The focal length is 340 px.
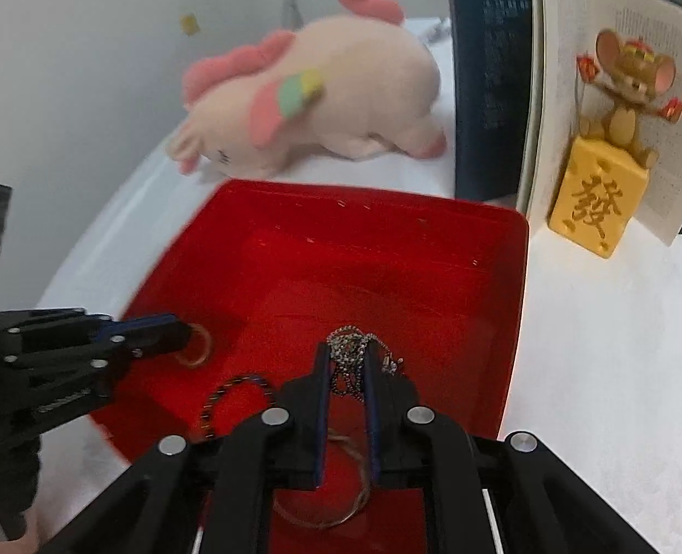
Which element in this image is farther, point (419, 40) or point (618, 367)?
point (419, 40)

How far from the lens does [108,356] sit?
0.416 ft

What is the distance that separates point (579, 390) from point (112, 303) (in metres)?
0.452

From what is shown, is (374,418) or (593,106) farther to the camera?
(593,106)

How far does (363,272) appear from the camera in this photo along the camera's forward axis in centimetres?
26.8

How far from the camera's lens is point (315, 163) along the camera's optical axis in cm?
37.4

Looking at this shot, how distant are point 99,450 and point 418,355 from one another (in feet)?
0.961

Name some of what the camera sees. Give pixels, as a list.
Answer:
- beaded bracelet (231,399)
- silver ball chain (354,350)

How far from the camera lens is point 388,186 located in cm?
32.4

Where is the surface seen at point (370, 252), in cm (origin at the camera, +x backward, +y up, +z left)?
(-27.4, 2.0, -2.4)

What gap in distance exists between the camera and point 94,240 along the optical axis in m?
0.437

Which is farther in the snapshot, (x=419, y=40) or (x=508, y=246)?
(x=419, y=40)

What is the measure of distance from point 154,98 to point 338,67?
1187 millimetres

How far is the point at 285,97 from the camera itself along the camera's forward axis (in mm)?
263

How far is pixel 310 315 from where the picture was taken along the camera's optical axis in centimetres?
25.6

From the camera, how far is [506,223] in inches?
7.28

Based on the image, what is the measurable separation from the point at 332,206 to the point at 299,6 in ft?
5.479

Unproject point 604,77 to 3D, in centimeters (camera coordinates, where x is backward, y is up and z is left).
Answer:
(-14.3, 13.2, -17.8)
